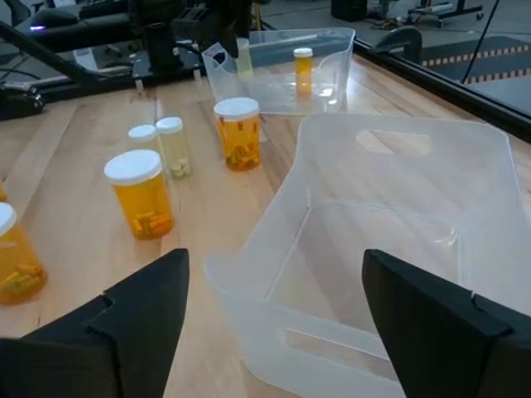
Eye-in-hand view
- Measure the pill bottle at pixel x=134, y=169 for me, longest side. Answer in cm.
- 7.5 centimeters
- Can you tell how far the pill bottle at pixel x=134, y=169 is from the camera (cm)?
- 27.6 centimeters
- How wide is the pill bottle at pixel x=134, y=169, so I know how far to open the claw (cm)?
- 3.9 centimeters
